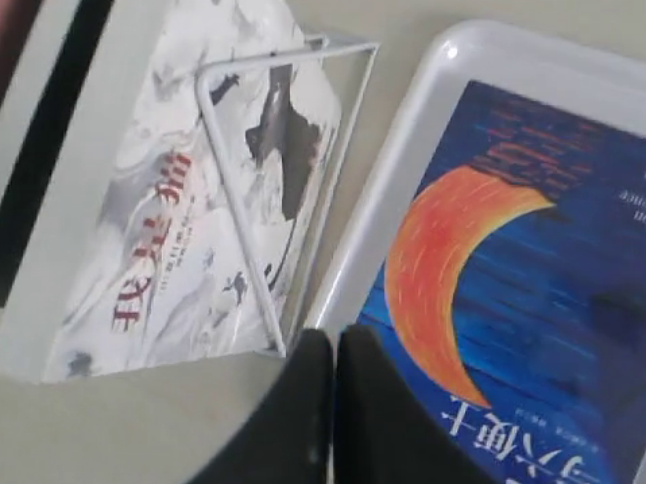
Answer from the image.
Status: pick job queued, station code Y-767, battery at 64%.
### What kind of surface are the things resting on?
A plain beige surface

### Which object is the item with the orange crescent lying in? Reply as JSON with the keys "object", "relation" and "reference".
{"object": "blue book with an orange crescent", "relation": "in", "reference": "white tray"}

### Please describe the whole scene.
A white tray holding a blue book with an orange crescent on its cover sits on a beige surface. To its left is a mostly white book with red Chinese characters and a dark animal-like picture, with a white wire frame over part of it. Dark gripper fingers reach in from the bottom edge.

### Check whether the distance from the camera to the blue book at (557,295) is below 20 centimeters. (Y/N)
N

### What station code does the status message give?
The station code is Y-767.

